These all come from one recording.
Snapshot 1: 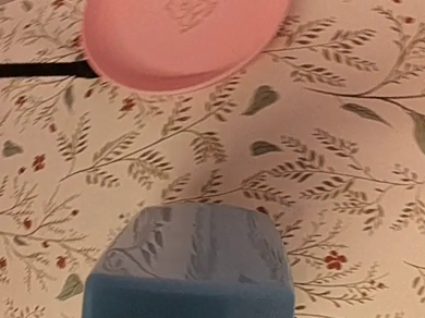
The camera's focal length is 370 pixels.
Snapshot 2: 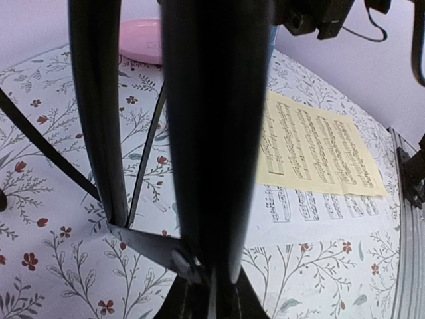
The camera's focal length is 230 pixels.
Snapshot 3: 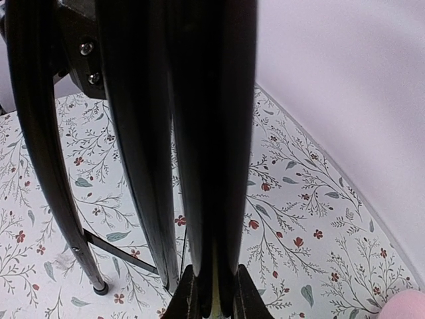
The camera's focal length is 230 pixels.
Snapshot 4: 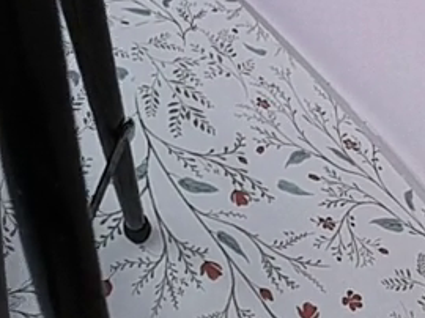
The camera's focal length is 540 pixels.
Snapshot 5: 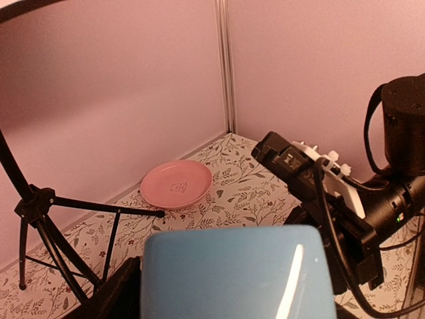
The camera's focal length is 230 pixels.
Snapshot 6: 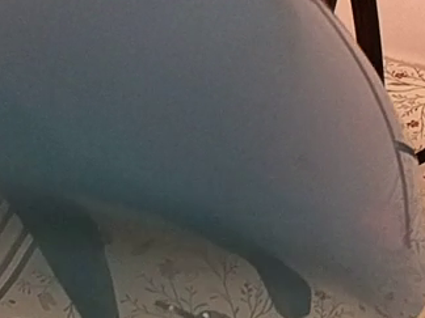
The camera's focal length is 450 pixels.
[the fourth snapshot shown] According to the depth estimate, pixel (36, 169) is 78 mm from the camera.
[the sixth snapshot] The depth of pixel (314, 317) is 83 mm.
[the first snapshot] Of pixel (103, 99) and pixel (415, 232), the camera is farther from pixel (103, 99).
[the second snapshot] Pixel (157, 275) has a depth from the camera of 172 mm.
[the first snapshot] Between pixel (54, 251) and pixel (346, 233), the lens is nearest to pixel (346, 233).
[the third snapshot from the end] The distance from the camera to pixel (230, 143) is 459 mm.
